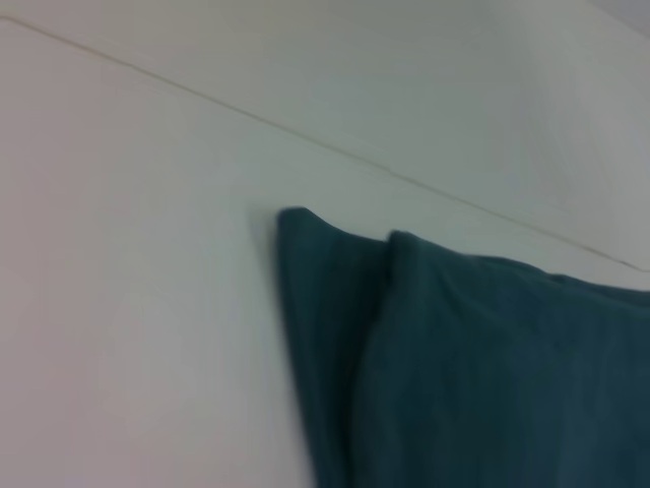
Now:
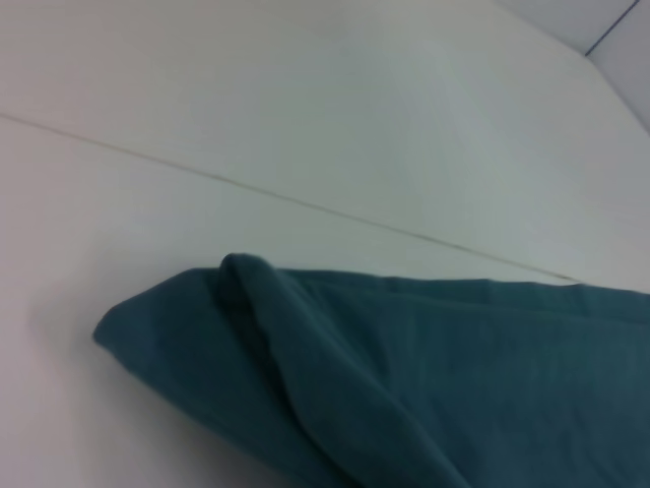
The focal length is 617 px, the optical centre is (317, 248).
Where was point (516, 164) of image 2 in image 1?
out of view
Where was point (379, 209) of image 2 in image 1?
[550, 217]
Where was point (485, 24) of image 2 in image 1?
[635, 47]
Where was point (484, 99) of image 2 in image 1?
[641, 119]
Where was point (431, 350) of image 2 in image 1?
[610, 359]
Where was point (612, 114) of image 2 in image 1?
out of view
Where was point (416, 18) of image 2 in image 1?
[570, 37]
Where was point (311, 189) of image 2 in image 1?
[486, 192]
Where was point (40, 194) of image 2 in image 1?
[266, 174]
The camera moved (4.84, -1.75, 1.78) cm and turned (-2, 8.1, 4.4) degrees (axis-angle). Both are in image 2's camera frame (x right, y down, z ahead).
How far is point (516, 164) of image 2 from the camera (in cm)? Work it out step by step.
In image 1: out of view, so can't triangulate
Depth by eye ≈ 56.5 cm
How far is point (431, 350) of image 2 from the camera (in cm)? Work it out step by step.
In image 1: (610, 359)
Lens distortion: small
Corrected for the turn = (610, 359) rotated by (2, -8.1, -4.4) degrees = (514, 313)
Shift in x = 514 - 431 = 83 px
Pixels from centre = 514 - 317 = 197 px
Depth = (focal length * move right - pixels from centre * move ahead) / shift = (617 * 4.84 - 197 * 1.78) / 83 = (2986.28 - 350.66) / 83 = 2635.62 / 83 = 31.8 cm
